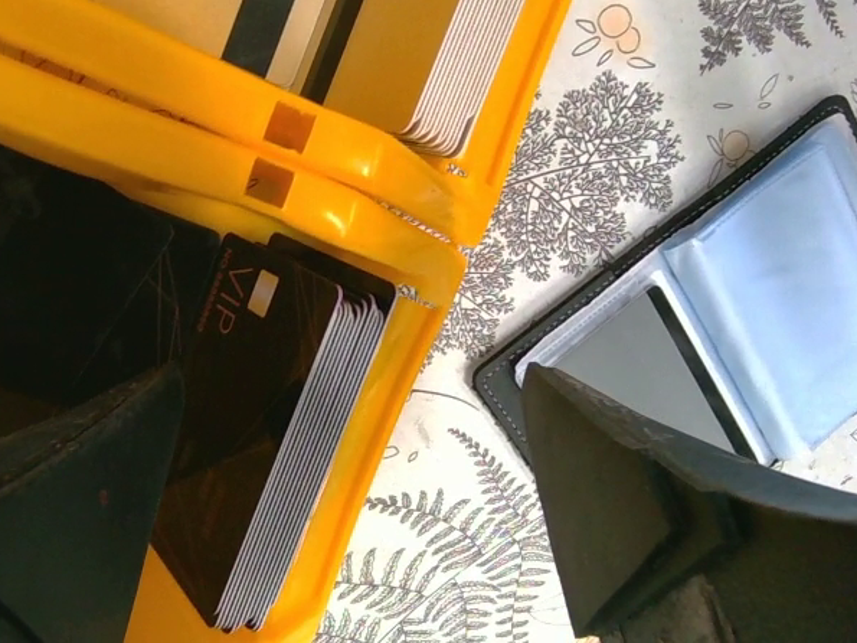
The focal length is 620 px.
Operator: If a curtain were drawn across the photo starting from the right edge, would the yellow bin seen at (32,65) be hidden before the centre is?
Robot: no
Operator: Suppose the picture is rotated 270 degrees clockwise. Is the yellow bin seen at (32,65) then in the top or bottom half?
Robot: bottom
